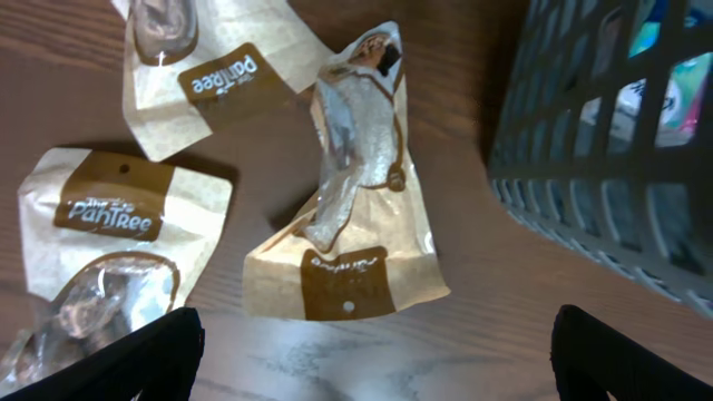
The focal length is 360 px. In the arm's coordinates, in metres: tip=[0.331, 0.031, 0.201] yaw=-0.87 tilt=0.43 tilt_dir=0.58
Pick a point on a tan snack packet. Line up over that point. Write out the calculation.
Tan snack packet: pixel (345, 267)
Where the gripper would land: (343, 239)
Offset right in the image ≈ 0.002 m
Offset up in the image ≈ -0.024 m
Image right, in the arm's axes = (cos(yaw), sin(yaw)) = (cos(-0.87), sin(-0.87)) = (0.645, -0.764)
Image up, in the arm's axes = (-sin(yaw), cos(yaw)) = (0.764, 0.645)
Move = offset right * image right + offset up * image up = 0.002 * (0.645, -0.764) + (-0.024) * (0.764, 0.645) = (-0.017, -0.017) m
Target = tip + move = (0.331, 0.031) + (-0.017, -0.017) = (0.314, 0.014) m
Length of the move = sqrt((-0.017)^2 + (-0.017)^2) = 0.024 m
Lined up to begin with (within 0.02 m)? 0.024 >= 0.02, so no
